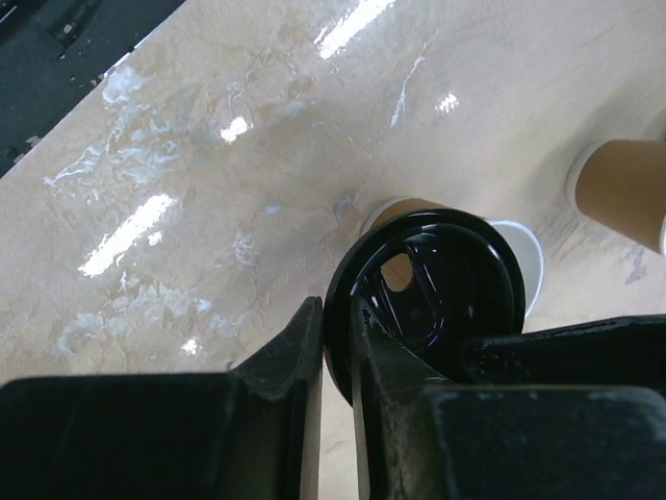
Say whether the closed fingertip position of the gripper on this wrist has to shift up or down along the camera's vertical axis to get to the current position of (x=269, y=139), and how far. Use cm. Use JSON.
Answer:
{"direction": "up", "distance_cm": 8.6}

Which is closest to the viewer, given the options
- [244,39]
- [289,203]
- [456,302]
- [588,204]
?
[456,302]

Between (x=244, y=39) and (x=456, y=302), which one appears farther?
(x=244, y=39)

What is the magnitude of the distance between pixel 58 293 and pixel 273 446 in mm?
230

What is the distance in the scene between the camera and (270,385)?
0.071 meters

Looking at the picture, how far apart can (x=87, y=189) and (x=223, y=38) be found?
0.345ft

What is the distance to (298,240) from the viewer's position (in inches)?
10.66

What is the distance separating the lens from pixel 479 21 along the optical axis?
25.7 cm

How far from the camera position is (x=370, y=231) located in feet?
0.479

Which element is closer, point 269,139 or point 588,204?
point 269,139

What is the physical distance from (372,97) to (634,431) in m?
0.246

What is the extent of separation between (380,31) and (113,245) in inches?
7.69

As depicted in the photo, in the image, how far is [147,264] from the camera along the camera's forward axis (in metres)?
0.239

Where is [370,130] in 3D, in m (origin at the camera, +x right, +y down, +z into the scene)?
(0.019, -0.079, 0.259)

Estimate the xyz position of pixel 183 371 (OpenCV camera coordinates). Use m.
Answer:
(-0.107, 0.078, 0.277)

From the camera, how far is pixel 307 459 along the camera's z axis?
0.262 feet

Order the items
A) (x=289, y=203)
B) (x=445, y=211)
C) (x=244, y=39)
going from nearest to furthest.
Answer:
(x=445, y=211) → (x=244, y=39) → (x=289, y=203)

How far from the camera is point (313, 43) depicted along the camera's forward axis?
0.740 ft

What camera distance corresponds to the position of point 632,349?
0.433 ft

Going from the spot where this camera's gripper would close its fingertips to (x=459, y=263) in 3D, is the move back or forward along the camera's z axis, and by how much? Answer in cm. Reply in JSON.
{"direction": "forward", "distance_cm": 2.1}

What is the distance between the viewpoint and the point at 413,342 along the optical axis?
0.172 m

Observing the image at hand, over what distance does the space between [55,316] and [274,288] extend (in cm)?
12.7

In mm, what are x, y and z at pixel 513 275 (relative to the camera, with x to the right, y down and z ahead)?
(70, 8, 165)

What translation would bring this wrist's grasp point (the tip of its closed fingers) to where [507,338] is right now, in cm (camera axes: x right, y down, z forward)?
(6.8, 1.5, 1.4)

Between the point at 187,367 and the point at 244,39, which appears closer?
the point at 244,39

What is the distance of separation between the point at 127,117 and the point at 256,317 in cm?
14.5

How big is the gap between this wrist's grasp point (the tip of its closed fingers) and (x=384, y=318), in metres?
0.024
